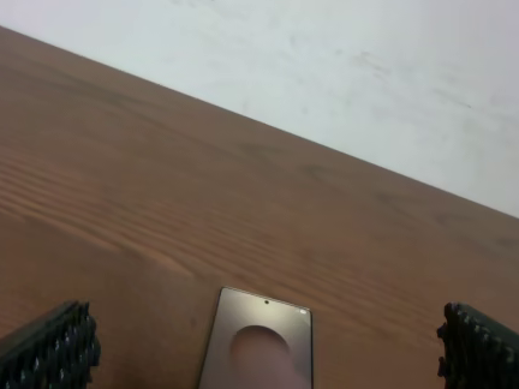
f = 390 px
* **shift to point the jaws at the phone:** 14 mm to the left and 157 mm down
